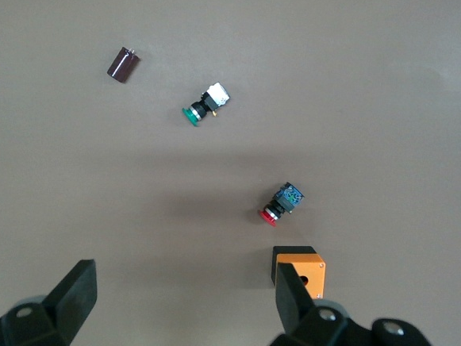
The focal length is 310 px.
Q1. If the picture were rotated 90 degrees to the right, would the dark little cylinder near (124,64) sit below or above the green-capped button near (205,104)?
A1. above

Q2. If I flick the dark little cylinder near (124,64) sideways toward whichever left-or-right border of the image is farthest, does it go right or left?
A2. right

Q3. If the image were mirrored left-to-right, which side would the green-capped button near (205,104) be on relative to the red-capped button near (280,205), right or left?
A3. right

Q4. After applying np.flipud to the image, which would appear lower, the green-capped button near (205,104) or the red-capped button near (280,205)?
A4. the green-capped button

